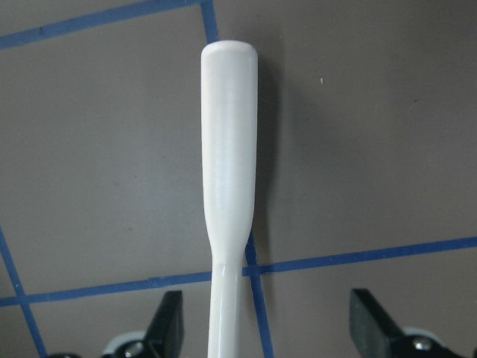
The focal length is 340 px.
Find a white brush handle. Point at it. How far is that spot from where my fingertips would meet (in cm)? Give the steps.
Where the fingertips would meet: at (266, 306), depth ≈ 16.0 cm
White brush handle: at (229, 66), depth ≈ 22.3 cm
Forward = object depth - fingertip depth = 22.3 - 16.0 = 6.3 cm
Right of the fingertips ≈ -2.0 cm
Down from the fingertips ≈ -13.1 cm
Total distance = √(forward² + right² + down²) = √(6.3² + (-2.0)² + (-13.1)²) = 14.7 cm
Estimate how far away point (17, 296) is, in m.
0.351
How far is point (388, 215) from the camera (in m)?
0.300
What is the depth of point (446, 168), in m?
0.287
